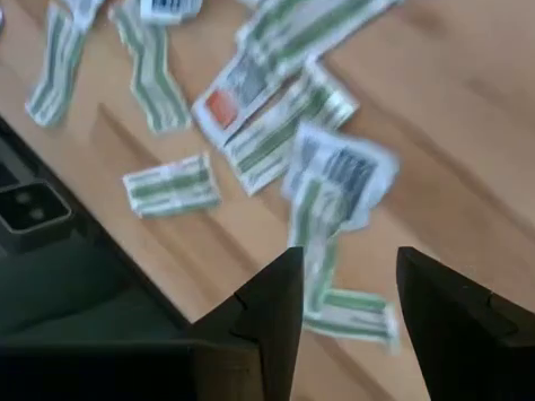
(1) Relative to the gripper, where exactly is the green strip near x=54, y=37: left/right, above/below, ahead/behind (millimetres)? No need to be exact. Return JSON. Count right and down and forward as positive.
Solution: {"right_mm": -202, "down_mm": -71, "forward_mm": 187}
